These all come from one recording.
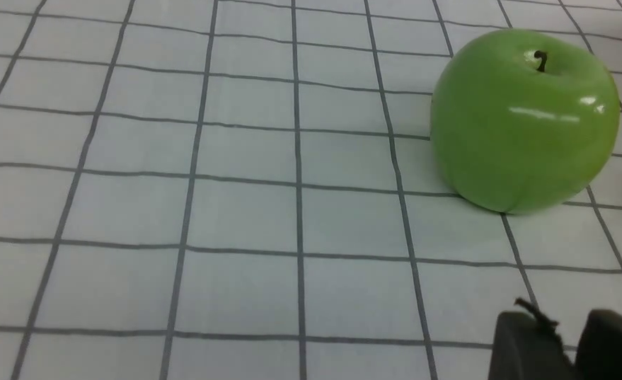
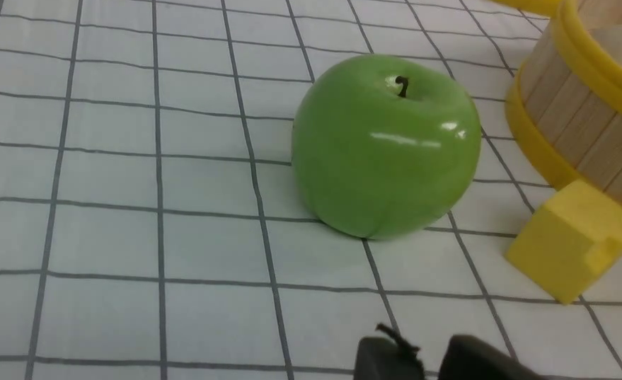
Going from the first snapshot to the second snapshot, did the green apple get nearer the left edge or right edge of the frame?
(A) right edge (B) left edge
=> (B) left edge
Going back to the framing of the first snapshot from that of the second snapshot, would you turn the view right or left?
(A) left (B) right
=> (A) left
